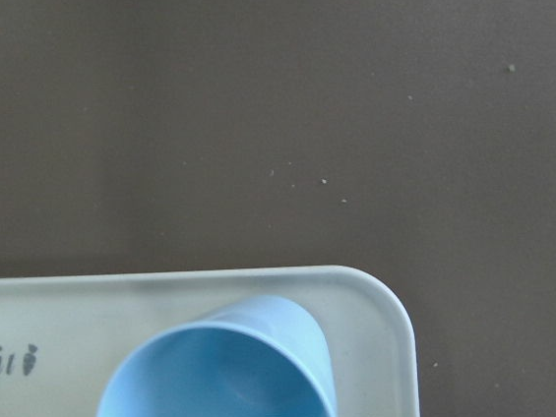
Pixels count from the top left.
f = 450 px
Input: Determine whether the spot at pixel column 490, row 57 is positioned farther from the camera than the spot at pixel column 11, row 195. (Y/N)
Output: N.
Input: Quick check: how far is the cup wall located at column 321, row 358 from the spot at pixel column 462, row 260?
Output: About 8.1 cm.
Input: Please report the distance between the lens and the cup wall located at column 321, row 358.
Output: About 21.1 cm.
